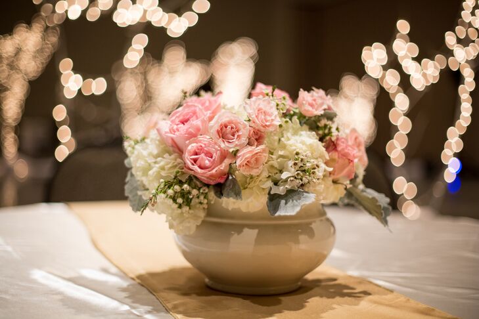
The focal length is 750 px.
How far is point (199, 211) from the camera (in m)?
1.031
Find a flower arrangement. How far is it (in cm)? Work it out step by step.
Position in the image: (248, 157)
Endpoints: (126, 163), (364, 153)
Apparent size = sqrt((364 - 126)^2 + (163 - 153)^2) = 238 px
Actual size: about 32.4 cm
Distance = focal length * actual size / apparent size = 750 * 32.4 / 238 = 102.1 cm
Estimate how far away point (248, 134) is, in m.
0.998
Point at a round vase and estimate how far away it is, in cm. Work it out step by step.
Position in the image: (257, 249)
Endpoints: (182, 254), (334, 242)
Apparent size = sqrt((334 - 182)^2 + (254 - 242)^2) = 152 px
Actual size: about 21.1 cm
Distance = focal length * actual size / apparent size = 750 * 21.1 / 152 = 104.1 cm
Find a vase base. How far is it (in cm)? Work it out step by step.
Position in the image: (252, 289)
Endpoints: (206, 285), (298, 287)
Apparent size = sqrt((298 - 206)^2 + (287 - 285)^2) = 92 px
Actual size: about 13.2 cm
Distance = focal length * actual size / apparent size = 750 * 13.2 / 92 = 107.6 cm
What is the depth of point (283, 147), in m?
1.022
